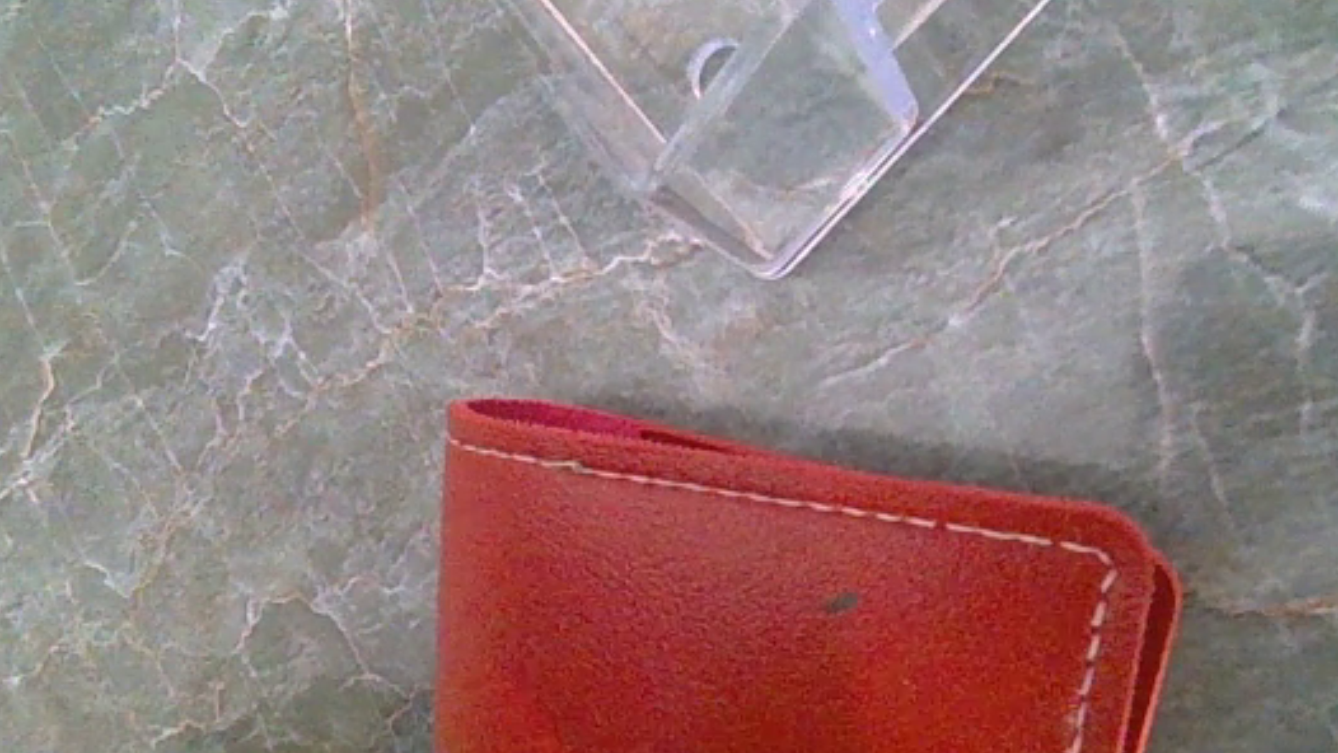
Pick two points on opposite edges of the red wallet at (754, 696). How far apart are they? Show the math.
Actual size ≈ 7.3 cm
Edges: (439, 684), (1150, 712)
Size in pixels = √((1150 − 439)² + (712 − 684)²) = 712 px
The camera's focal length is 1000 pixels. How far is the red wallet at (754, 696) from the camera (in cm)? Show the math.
Distance = focal length × actual size ÷ size in pixels = 1000 × 7.3 ÷ 712 = 10.3 cm
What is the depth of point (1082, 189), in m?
0.090
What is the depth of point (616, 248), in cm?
11.3
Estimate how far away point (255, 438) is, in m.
0.143
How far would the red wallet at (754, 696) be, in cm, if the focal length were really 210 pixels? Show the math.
Distance = focal length × actual size ÷ size in pixels = 210 × 7.3 ÷ 712 = 2.2 cm
